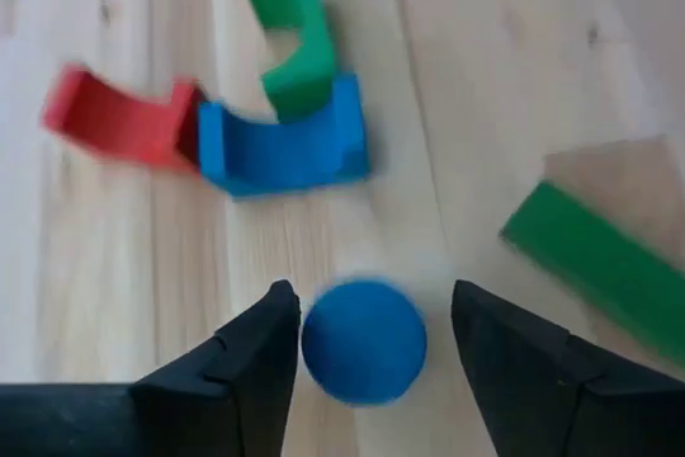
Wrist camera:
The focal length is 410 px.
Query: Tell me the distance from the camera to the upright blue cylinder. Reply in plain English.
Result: The upright blue cylinder has a depth from the camera of 3.7 in.
